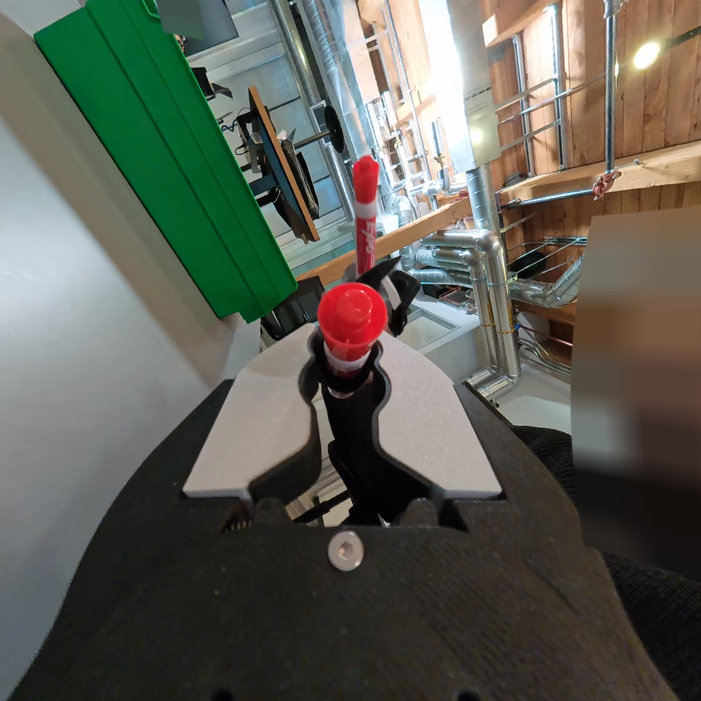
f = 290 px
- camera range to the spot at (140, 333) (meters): 0.180
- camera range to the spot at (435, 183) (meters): 3.039
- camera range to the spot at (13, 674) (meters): 0.065
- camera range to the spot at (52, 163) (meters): 0.178
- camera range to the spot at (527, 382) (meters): 3.266
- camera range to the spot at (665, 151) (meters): 1.906
